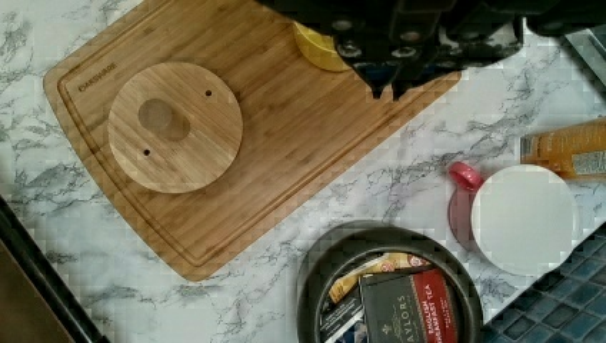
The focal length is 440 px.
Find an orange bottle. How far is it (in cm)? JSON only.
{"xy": [565, 146], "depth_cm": 44.7}
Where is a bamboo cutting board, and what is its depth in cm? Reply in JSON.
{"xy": [286, 165], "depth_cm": 50.1}
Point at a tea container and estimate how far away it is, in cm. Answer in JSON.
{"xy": [315, 265], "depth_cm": 39.3}
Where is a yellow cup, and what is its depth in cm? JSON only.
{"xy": [319, 50], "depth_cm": 43.9}
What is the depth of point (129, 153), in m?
0.470
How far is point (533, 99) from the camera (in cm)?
53.7
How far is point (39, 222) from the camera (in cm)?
50.6
